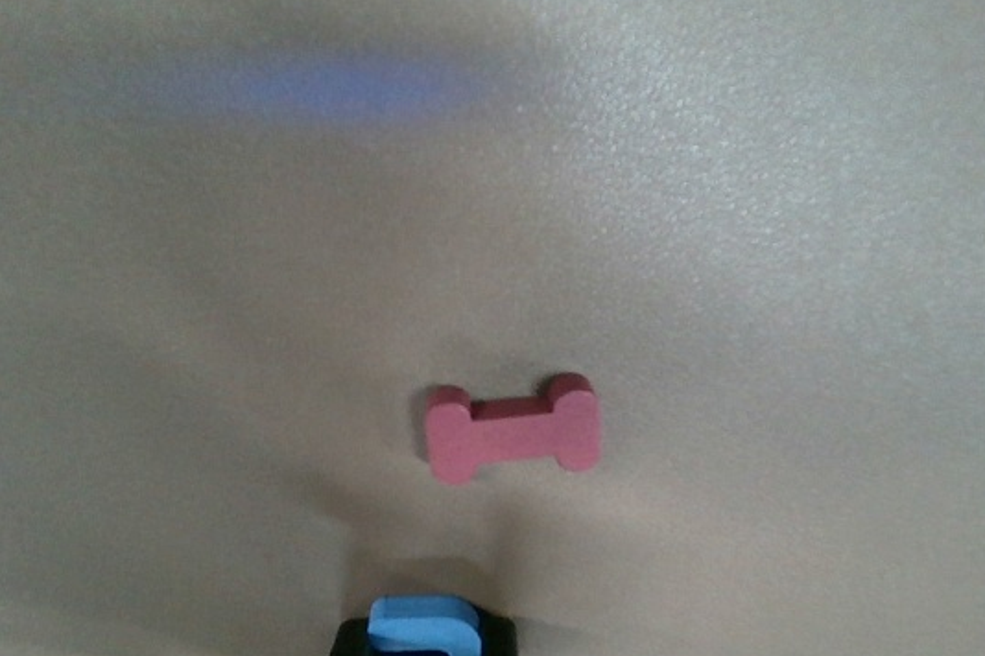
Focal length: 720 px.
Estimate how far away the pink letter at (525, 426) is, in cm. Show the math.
Actual span: about 3.2 cm
Opposite edges: (423, 437), (601, 419)
Span in pixels = sqrt((601 - 423)^2 + (437 - 419)^2) = 179 px
Depth = focal length * actual span / span in pixels = 720 * 3.2 / 179 = 12.9 cm
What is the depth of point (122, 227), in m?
0.122
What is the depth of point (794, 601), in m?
0.155
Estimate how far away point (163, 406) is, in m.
0.134
